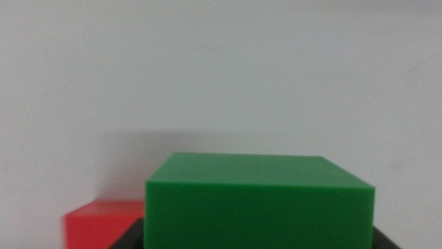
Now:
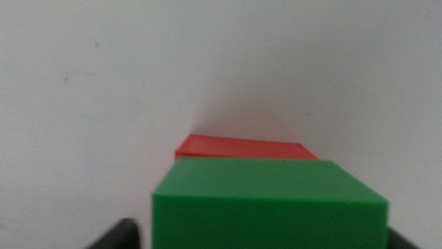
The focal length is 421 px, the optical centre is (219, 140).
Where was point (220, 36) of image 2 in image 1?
[105, 137]
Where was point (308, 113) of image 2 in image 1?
hidden
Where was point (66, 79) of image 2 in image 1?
[8, 176]
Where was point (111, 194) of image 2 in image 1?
out of view
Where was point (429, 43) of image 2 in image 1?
[242, 125]
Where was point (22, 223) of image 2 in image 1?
out of view
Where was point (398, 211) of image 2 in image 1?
hidden
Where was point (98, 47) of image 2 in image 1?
[27, 153]
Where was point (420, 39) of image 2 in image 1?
[235, 124]
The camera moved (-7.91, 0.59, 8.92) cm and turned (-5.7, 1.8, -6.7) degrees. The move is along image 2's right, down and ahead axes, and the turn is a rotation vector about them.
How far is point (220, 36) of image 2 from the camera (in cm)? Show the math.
Same point in image 1: (105, 137)
Lens distortion: small
With the camera's turn undone = (105, 137) rotated by (5.7, -1.8, 6.7) degrees = (93, 80)
Disparity in x = 93 - 220 = -127 px
Pixels from centre = 93 - 219 = -126 px
Depth = (focal length × move right - pixels from centre × move ahead) / disparity = (421 × (-7.91) - (-126) × 8.92) / (-127) = (-3330.11 - (-1123.92)) / (-127) = -2206.19 / (-127) = 17.4 cm
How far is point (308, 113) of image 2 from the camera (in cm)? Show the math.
Same point in image 1: hidden, so can't triangulate
Estimated depth ≈ 18.0 cm
